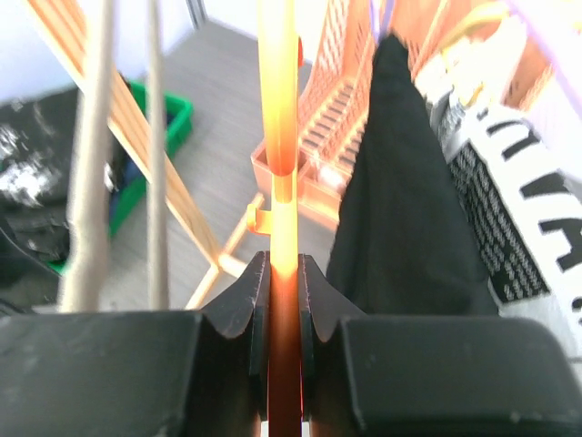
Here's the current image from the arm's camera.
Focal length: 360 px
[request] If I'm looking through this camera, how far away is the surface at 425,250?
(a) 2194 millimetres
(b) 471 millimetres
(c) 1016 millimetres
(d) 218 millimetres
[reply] (d) 218 millimetres
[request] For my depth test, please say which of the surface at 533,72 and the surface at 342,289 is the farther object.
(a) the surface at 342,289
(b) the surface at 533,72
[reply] (b) the surface at 533,72
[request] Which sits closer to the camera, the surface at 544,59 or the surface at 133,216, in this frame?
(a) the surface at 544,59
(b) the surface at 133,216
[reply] (a) the surface at 544,59
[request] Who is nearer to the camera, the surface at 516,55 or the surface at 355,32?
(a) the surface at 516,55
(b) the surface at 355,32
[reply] (a) the surface at 516,55
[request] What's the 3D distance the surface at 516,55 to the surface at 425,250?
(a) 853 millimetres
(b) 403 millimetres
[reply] (b) 403 millimetres
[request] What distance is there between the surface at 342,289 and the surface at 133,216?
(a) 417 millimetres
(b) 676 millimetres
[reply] (a) 417 millimetres
